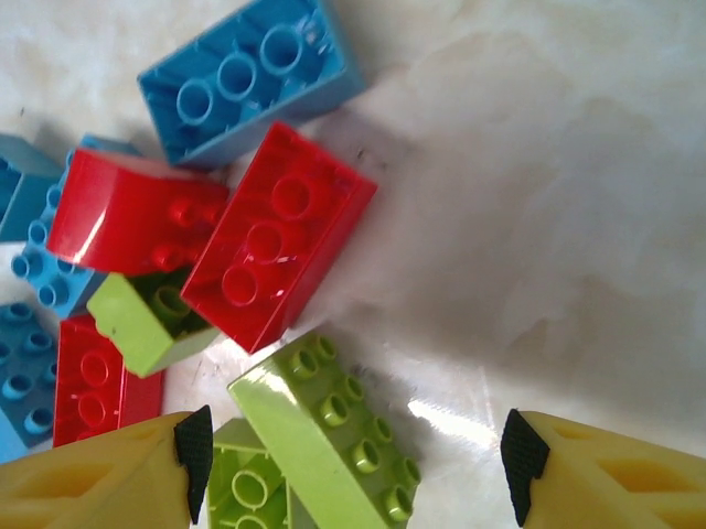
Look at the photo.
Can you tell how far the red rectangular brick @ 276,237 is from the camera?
~12.9 centimeters

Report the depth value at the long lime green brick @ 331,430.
~12.4 centimeters

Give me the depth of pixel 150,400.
~16.7 centimeters

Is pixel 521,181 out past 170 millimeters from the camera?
Nope

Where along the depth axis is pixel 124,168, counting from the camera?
~11.8 centimeters

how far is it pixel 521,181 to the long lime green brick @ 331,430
~9.1 centimeters

